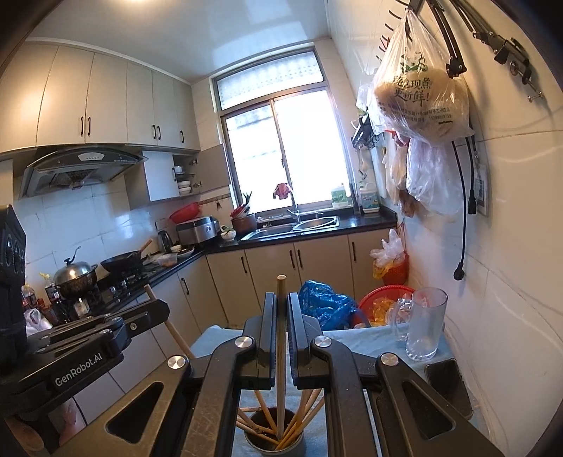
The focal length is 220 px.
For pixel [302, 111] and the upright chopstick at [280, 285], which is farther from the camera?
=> pixel [302, 111]
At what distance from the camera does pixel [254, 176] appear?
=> 2.09 m
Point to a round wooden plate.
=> not in the image
